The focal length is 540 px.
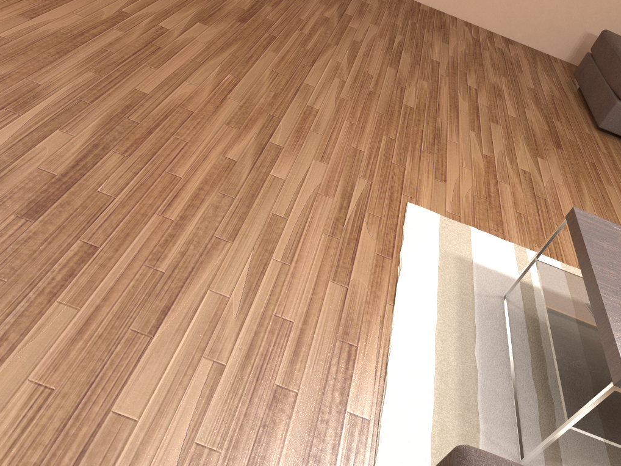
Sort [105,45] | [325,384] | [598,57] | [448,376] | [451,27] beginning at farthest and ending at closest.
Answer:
[451,27]
[598,57]
[105,45]
[448,376]
[325,384]

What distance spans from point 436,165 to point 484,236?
0.63 meters

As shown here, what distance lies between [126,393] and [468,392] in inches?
48.1

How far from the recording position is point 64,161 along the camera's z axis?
2.30 meters

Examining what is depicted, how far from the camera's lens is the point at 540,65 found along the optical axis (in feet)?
18.5

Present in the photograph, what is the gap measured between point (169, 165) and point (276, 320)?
37.8 inches

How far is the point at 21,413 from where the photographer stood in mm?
1490

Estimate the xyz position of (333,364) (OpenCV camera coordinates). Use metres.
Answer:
(0.08, 0.47, 1.94)

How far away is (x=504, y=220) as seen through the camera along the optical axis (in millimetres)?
3057

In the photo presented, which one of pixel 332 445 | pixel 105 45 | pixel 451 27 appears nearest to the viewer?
pixel 332 445

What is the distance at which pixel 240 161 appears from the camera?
2694mm

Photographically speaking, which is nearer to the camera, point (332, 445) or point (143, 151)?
point (332, 445)

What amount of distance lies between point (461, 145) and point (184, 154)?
6.30ft

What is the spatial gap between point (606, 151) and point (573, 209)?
8.57 ft

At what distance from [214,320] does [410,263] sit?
39.2 inches

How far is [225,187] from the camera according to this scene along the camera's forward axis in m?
2.50

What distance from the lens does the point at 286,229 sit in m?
2.41

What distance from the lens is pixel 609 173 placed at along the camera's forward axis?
4034mm

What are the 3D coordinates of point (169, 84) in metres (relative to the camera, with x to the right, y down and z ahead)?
(-0.79, -0.83, 3.04)

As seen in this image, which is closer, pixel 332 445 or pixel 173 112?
pixel 332 445

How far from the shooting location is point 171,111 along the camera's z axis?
2841 millimetres

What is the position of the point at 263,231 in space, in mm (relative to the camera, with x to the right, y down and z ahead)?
(-203, -5, 2356)

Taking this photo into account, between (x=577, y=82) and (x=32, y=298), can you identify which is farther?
(x=577, y=82)
